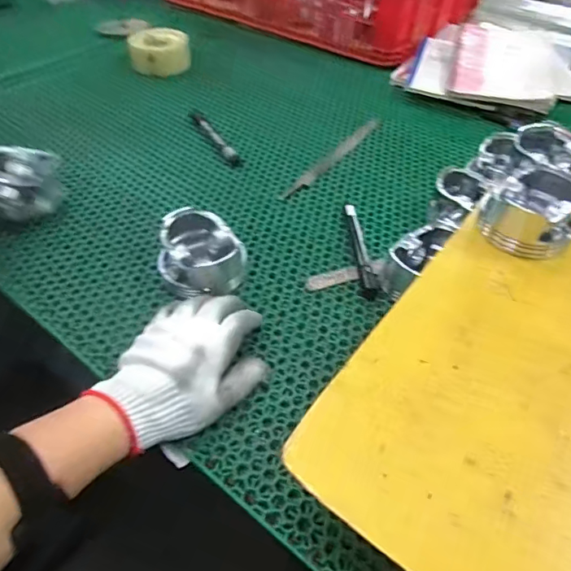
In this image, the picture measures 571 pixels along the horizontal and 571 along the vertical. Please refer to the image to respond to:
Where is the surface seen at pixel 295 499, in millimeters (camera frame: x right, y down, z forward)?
(7, 155, 359)

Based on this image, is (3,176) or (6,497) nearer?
(6,497)

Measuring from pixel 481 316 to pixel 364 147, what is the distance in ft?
1.18

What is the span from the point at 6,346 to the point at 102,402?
0.34m

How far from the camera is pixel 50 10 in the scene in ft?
3.62

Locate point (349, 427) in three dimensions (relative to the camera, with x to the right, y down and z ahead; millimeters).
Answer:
(43, 95, 331)

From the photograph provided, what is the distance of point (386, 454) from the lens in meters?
0.32

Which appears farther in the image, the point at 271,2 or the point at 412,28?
the point at 271,2

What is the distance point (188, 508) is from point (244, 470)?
0.41 metres

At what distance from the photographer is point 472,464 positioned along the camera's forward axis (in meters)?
0.32

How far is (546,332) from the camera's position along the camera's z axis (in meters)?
0.40

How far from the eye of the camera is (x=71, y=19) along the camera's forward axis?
113.6cm

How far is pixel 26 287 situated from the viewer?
1.637ft

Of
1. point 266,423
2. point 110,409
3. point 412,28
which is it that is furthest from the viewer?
point 412,28

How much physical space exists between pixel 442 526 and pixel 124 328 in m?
0.32

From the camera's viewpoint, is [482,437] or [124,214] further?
[124,214]

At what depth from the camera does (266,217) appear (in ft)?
1.89

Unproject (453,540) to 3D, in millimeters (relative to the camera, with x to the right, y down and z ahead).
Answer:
(98, 149, 290)

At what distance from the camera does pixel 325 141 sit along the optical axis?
0.70m

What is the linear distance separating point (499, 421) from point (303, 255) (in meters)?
0.26

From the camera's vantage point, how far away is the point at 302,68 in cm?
88.8

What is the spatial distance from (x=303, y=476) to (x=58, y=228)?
1.320ft

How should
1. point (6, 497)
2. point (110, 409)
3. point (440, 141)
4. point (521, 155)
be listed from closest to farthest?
point (6, 497)
point (110, 409)
point (521, 155)
point (440, 141)
